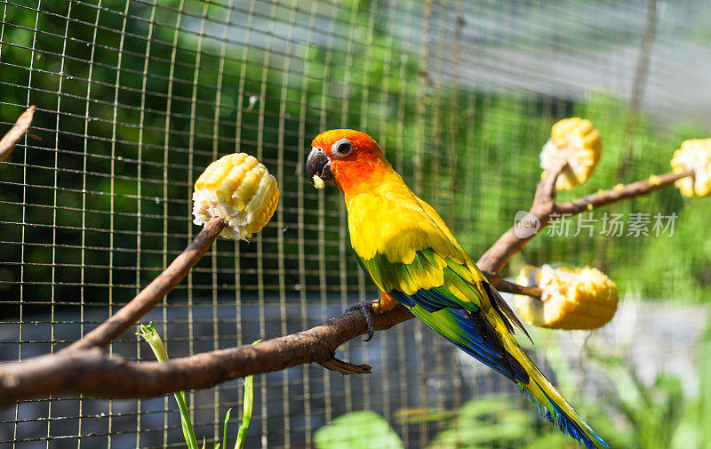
Input: Next: depth of the thin twig seen at x=153, y=291 minus depth of point x=92, y=362. Measure in millimeters.
Output: Just about 95 mm.
Input: Next: depth of point x=443, y=263 minus depth of point x=51, y=369. Measure in millimeters.
Output: Just about 256 mm.
Input: Compute the depth of point x=522, y=374 in camera coordinates. Measure in millimeters.
Output: 581 mm.
